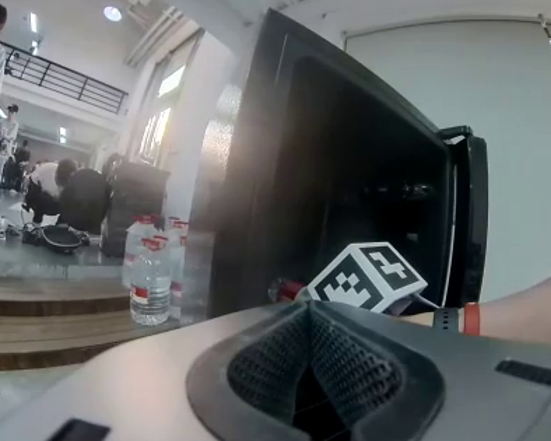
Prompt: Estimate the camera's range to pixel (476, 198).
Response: 26 centimeters

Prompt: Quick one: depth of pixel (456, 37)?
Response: 97 centimeters

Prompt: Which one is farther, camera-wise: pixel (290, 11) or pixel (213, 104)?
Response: pixel (213, 104)

